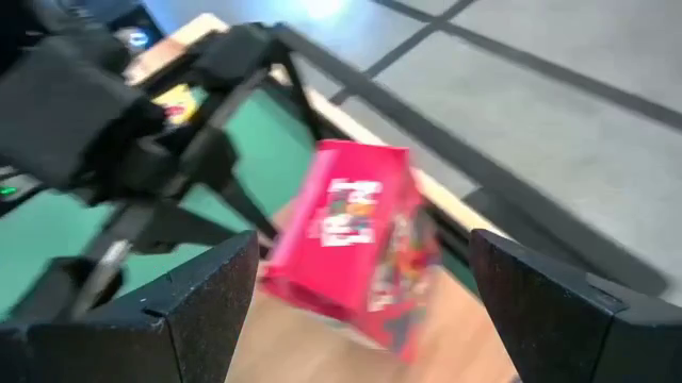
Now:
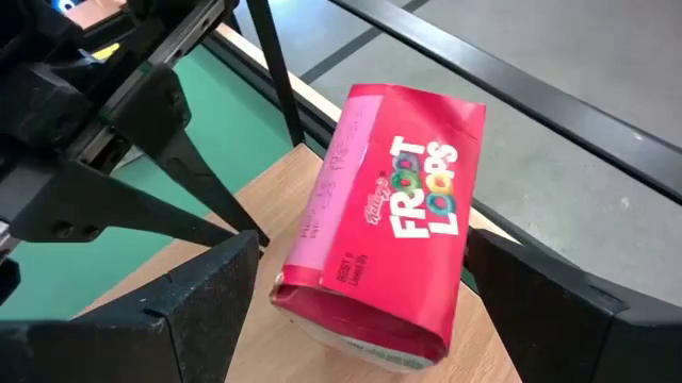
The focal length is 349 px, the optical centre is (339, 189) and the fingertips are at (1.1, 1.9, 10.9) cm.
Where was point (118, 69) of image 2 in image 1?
[191, 131]
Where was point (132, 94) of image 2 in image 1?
[202, 148]
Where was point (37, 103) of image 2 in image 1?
[143, 164]
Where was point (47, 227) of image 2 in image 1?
[149, 245]
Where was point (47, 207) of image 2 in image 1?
[150, 231]
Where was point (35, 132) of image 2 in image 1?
[144, 181]
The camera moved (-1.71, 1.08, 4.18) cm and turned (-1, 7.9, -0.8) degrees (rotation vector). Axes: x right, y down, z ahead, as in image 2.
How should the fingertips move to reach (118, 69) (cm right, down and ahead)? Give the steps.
Same point in image 1: (191, 131)
Lens distortion: small
Corrected for the turn = (191, 131) rotated by (1, -7.9, 0.8) degrees = (131, 118)
Disparity in y = 118 - 69 = 49 px
Pixels from centre = 118 - 189 = -71 px
Depth = (focal length · move down - pixels from centre · move ahead) / disparity = (349 · 1.08 - (-71) · 4.18) / 49 = (376.92 - (-296.78)) / 49 = 673.7 / 49 = 13.7 cm
Right of the camera = (x - centre x) · depth / focal length = (118 - 339) · 13.7 / 349 = -8.7 cm
Down from the camera = (y - centre y) · depth / focal length = (69 - 189) · 13.7 / 349 = -4.7 cm
From the fingertips = (right, down, depth) - fingertips = (-8.7, -4.7, 13.7) - (1.1, 1.9, 10.9) = (-9.8, -6.6, 2.8) cm
Between the fingers? no
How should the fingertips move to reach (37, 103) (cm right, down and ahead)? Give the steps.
Same point in image 1: (143, 164)
Lens distortion: small
Corrected for the turn = (143, 164) rotated by (1, -7.9, 0.8) degrees = (74, 152)
Disparity in y = 152 - 103 = 49 px
Pixels from centre = 152 - 189 = -37 px
Depth = (focal length · move down - pixels from centre · move ahead) / disparity = (349 · 1.08 - (-37) · 4.18) / 49 = (376.92 - (-154.66)) / 49 = 531.58 / 49 = 10.8 cm
Right of the camera ≈ -9.5 cm
Down from the camera ≈ -2.7 cm
From the fingertips = (right, down, depth) - fingertips = (-9.5, -2.7, 10.8) - (1.1, 1.9, 10.9) = (-10.6, -4.6, -0.1) cm
Between the fingers? no
